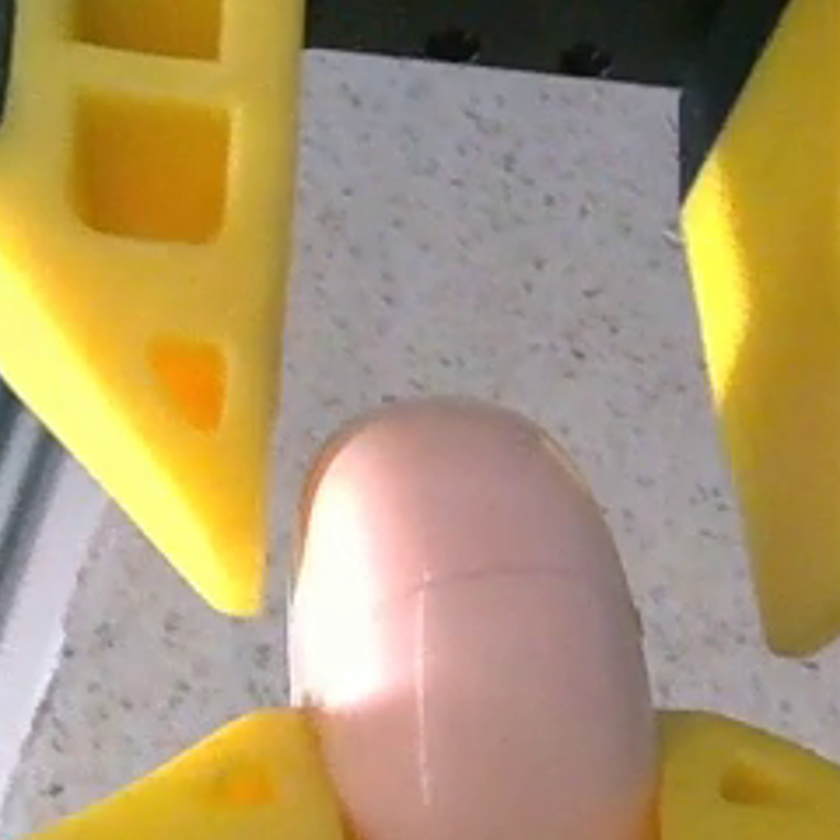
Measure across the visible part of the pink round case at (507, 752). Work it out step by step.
Physical span ≈ 1.8 cm
Edges: (336, 784), (656, 726)
Apparent span = √((656 − 336)² + (784 − 726)²) = 325 px
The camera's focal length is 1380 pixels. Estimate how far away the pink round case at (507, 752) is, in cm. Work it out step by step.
Depth = focal length × physical span / apparent span = 1380 × 1.8 / 325 = 7.6 cm
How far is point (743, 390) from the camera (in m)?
0.120
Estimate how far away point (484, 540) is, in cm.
7.9
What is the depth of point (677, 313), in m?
0.395
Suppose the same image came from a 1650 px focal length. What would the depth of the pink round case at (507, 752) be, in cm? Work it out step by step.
Depth = focal length × physical span / apparent span = 1650 × 1.8 / 325 = 9.1 cm
